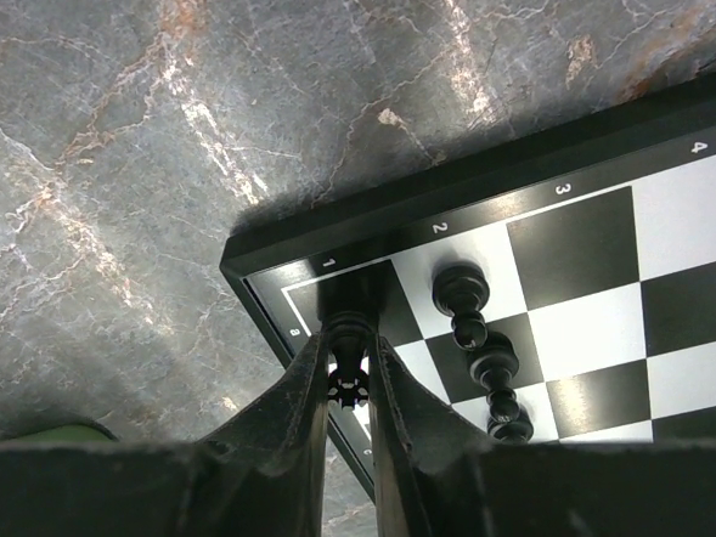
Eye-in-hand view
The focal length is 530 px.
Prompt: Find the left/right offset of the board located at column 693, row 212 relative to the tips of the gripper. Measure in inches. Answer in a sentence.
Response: Compared with the fingertips, the board located at column 693, row 212 sits off to the side by 3.5 inches right.

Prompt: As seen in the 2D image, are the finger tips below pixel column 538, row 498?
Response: No.

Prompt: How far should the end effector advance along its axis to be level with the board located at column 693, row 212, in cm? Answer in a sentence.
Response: Looking down the gripper's axis, the fingertips are behind the board located at column 693, row 212 by 1.7 centimetres.

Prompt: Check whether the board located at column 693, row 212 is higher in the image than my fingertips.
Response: Yes.

